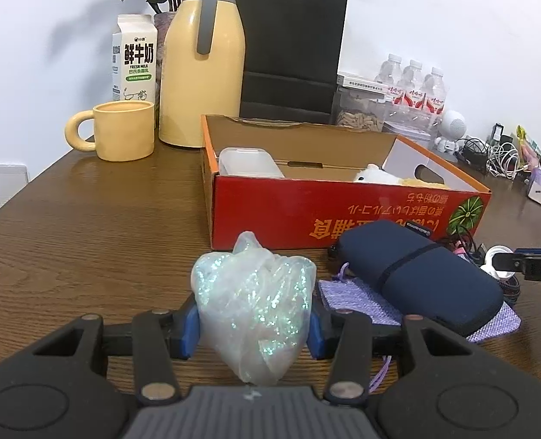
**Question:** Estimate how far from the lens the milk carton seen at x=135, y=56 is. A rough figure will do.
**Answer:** 49 cm

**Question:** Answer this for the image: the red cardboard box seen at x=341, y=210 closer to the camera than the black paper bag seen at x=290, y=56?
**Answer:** yes

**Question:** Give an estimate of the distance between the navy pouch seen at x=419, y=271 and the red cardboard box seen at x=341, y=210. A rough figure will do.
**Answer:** 10 cm

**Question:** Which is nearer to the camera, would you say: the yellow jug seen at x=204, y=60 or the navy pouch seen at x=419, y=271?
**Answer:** the navy pouch

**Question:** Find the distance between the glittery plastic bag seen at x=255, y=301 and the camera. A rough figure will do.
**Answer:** 12 cm

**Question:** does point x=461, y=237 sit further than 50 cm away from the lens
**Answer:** no

